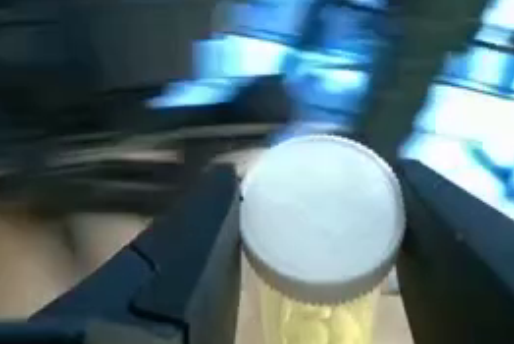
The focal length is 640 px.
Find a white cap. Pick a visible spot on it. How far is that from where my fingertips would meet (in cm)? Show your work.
Where the fingertips would meet: pixel (321, 188), depth: about 10.9 cm
White cap: pixel (322, 205), depth: about 9.8 cm
Ahead = object depth - fingertip depth = 9.8 - 10.9 = -1.1 cm
Right of the fingertips: about -0.1 cm
Down from the fingertips: about 0.1 cm
Straight-line distance = sqrt(ahead^2 + right^2 + down^2) = sqrt((-1.1)^2 + (-0.1)^2 + 0.1^2) = 1.1 cm
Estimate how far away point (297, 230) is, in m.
0.096
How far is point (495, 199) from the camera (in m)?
2.984
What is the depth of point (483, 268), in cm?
6.9
